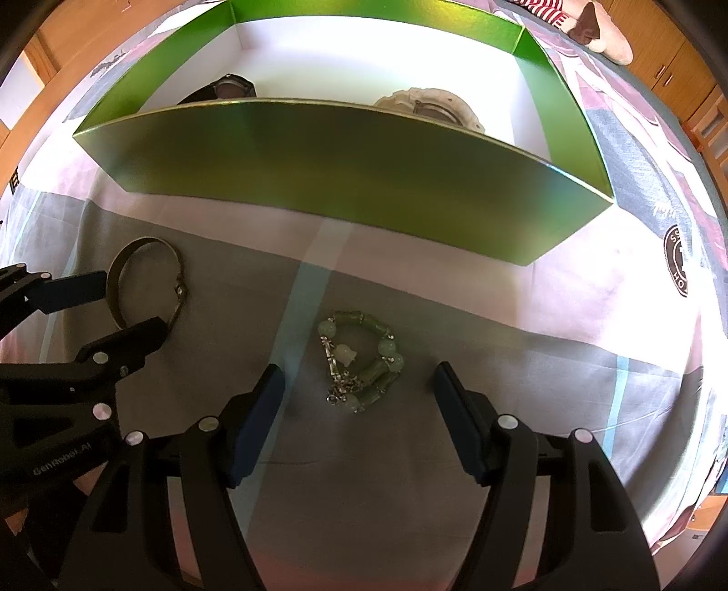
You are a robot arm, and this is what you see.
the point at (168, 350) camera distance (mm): 120
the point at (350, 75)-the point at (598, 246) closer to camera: point at (598, 246)
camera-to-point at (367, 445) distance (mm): 114
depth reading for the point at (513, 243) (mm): 119
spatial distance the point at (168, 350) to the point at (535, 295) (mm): 201
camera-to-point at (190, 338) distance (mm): 123
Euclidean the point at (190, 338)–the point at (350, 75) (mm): 221
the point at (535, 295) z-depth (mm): 134
